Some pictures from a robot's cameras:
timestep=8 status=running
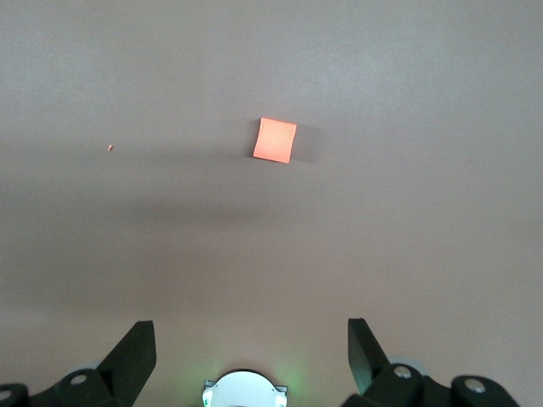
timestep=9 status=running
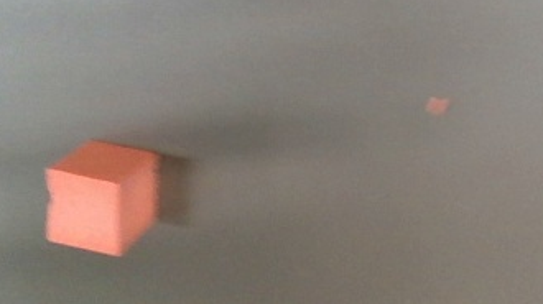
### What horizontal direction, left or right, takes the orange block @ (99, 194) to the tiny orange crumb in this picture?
right

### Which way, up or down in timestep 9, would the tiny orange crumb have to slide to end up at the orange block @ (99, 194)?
down

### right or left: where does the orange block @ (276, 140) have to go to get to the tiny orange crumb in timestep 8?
left

